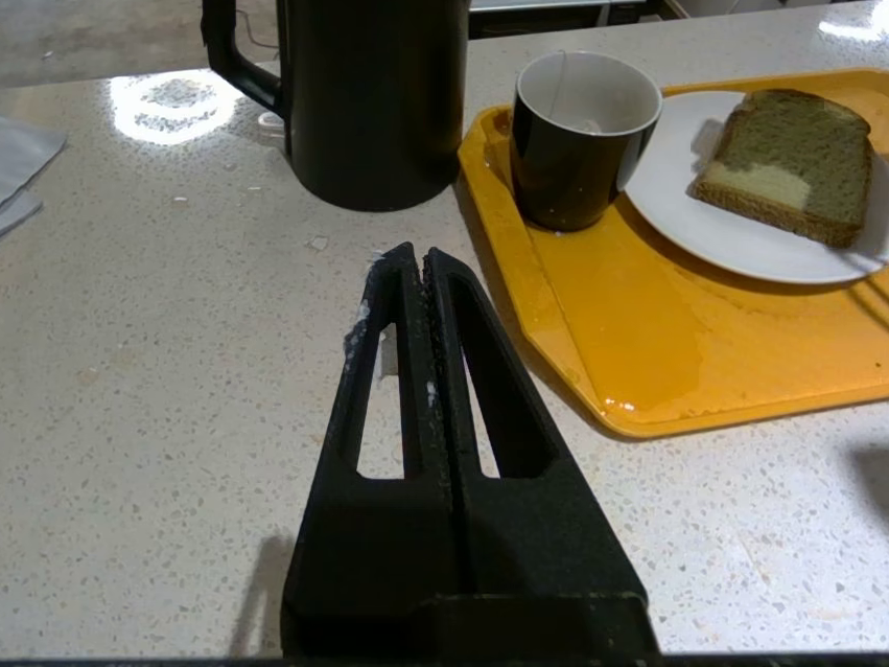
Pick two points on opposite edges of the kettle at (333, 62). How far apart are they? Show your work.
Physical size ≈ 18.2 cm
Opposite edges: (209, 62), (465, 62)
Apparent size = 465 − 209 = 256 px
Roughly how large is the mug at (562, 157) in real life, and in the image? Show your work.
Physical size ≈ 12.0 cm
Opposite edges: (535, 222), (606, 55)
Apparent size = √((606 − 535)² + (222 − 55)²) = 181 px
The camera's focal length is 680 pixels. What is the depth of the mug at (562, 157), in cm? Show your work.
Distance = focal length × physical size ÷ apparent size = 680 × 12.0 ÷ 181 = 45.1 cm
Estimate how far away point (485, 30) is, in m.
1.737
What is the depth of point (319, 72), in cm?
42.5
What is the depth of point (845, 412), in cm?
39.2
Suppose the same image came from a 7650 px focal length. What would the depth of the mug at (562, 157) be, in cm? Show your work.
Distance = focal length × physical size ÷ apparent size = 7650 × 12.0 ÷ 181 = 507.2 cm
